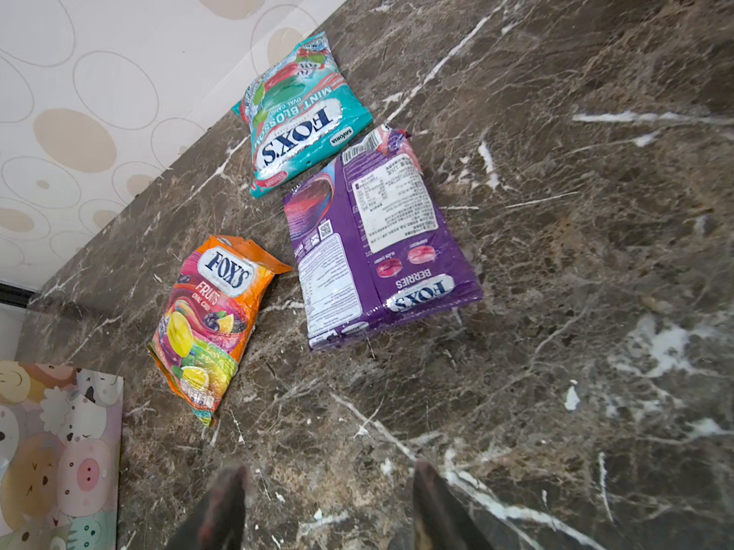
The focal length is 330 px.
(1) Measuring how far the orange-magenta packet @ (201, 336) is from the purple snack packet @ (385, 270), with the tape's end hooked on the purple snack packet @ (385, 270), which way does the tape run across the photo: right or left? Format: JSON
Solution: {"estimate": "left"}
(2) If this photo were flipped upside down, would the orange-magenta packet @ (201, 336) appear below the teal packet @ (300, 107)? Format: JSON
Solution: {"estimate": "no"}
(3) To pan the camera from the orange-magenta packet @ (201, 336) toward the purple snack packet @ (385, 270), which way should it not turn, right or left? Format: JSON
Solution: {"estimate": "left"}
